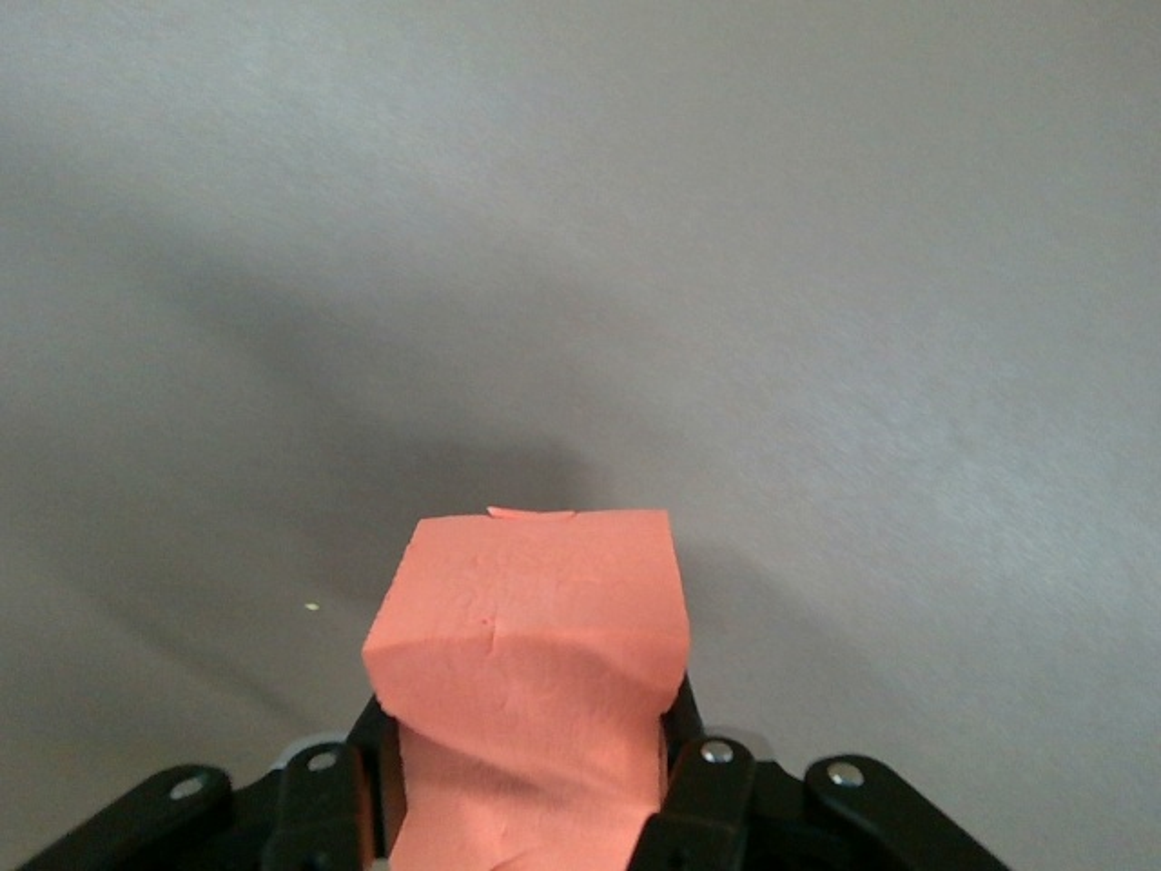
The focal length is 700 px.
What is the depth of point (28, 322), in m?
0.242
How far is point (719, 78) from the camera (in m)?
0.211
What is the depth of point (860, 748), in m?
0.223
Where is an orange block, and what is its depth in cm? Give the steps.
Pixel: (526, 652)
Opposite edges: (376, 690), (675, 690)
Size in pixels = 675 - 376 = 299 px
Actual size ≈ 5.6 cm
Depth = focal length × actual size / size in pixels = 700 × 5.6 / 299 = 13.1 cm
